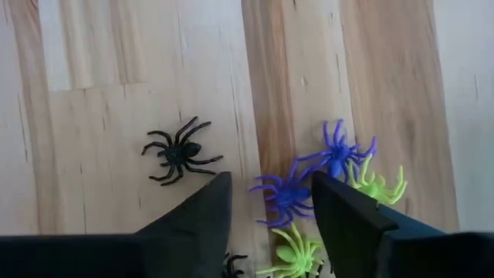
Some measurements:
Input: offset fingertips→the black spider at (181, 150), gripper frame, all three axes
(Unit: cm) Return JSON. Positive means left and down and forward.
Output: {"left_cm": 4.1, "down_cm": -1.3, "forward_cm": 0.4}
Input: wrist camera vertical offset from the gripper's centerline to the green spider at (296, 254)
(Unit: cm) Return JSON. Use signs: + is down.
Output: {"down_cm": 3.0}
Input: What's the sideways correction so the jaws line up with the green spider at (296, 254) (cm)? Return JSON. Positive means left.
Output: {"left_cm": -0.9}
